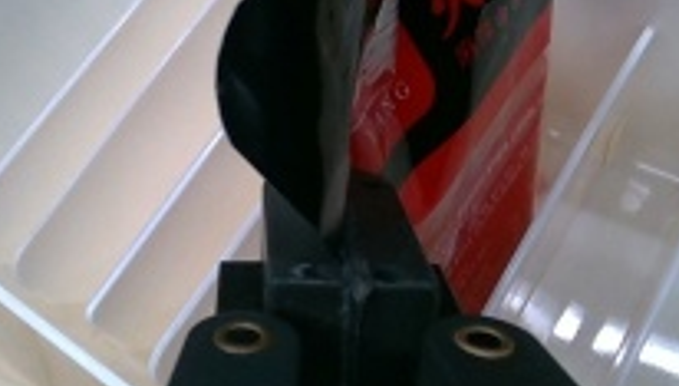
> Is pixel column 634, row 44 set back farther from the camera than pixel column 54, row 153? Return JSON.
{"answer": false}
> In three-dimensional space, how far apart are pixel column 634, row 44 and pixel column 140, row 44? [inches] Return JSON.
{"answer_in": 5.2}
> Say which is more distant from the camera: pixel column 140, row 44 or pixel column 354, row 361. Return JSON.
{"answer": "pixel column 140, row 44"}
